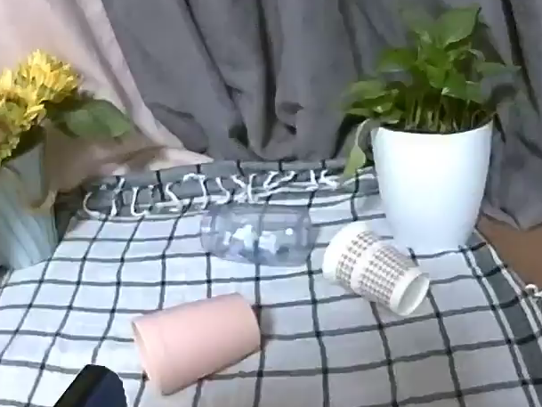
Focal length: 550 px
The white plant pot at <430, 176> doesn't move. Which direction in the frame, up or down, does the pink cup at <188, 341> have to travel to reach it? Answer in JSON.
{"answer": "up"}
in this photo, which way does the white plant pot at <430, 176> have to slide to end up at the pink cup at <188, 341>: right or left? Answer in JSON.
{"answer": "left"}
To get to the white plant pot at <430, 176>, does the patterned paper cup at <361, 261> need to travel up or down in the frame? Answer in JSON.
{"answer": "up"}
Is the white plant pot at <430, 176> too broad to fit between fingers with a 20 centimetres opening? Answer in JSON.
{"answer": false}
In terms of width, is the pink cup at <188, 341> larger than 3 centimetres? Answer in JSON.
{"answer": true}
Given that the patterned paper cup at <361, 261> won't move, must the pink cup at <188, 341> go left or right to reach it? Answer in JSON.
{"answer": "right"}
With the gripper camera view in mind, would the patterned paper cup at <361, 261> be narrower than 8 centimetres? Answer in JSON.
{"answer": true}
